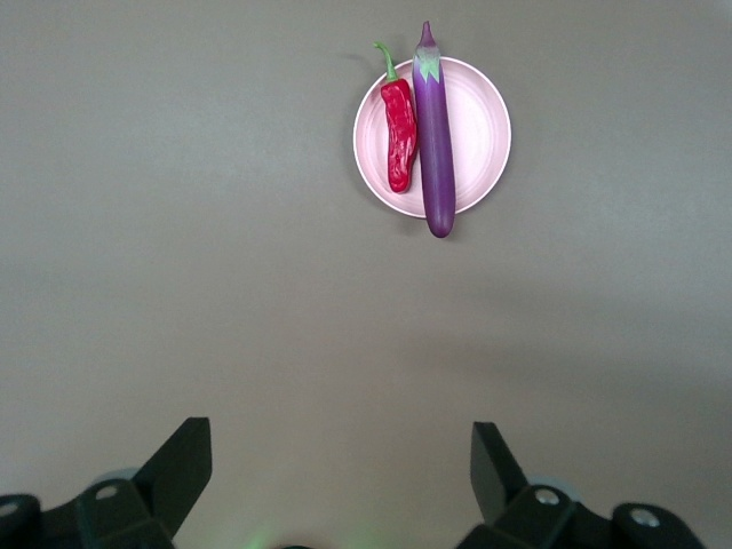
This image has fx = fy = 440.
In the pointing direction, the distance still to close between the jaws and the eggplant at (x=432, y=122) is 38.0 cm.
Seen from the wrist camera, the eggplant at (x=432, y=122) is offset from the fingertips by 8.5 cm to the right.
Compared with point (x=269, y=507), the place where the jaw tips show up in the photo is higher.
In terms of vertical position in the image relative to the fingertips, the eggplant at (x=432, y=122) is further up.
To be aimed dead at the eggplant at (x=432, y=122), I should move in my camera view up.
